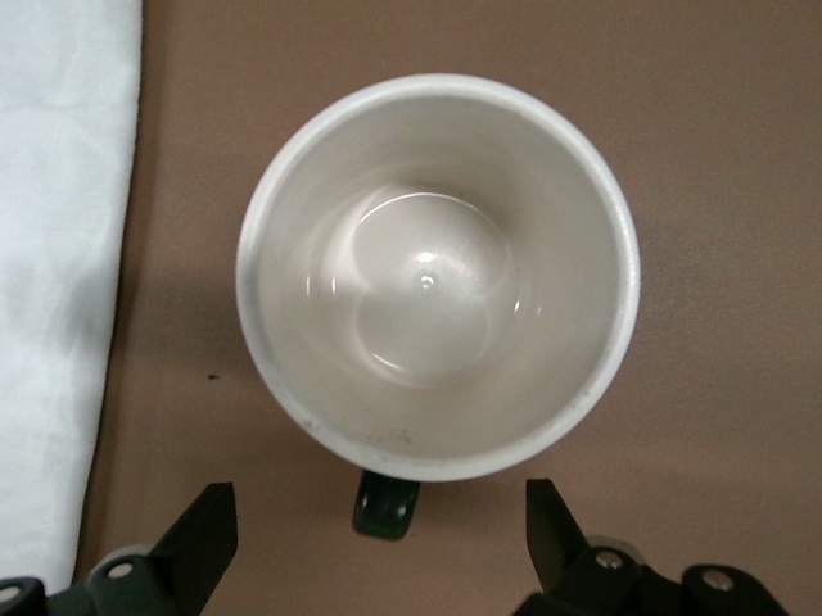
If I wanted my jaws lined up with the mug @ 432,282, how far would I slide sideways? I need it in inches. right by 0.7 in
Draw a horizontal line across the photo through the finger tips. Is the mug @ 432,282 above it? yes
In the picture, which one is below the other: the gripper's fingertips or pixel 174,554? pixel 174,554
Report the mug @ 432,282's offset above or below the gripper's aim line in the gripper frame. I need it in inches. up by 2.6 in
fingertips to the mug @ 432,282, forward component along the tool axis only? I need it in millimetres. about 41 mm
